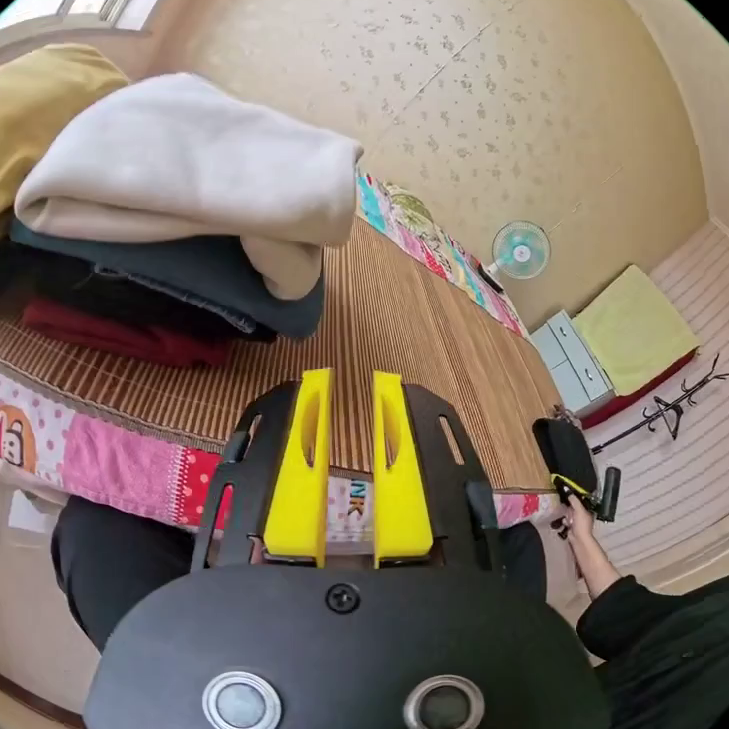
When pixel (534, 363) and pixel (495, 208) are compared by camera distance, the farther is pixel (495, 208).
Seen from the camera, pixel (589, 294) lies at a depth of 2.26 m.
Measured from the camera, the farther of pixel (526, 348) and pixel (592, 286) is pixel (592, 286).
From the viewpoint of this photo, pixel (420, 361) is 0.64 m away.
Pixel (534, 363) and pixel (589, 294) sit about 1.77 m from each other.
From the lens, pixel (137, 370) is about 0.26 m away.
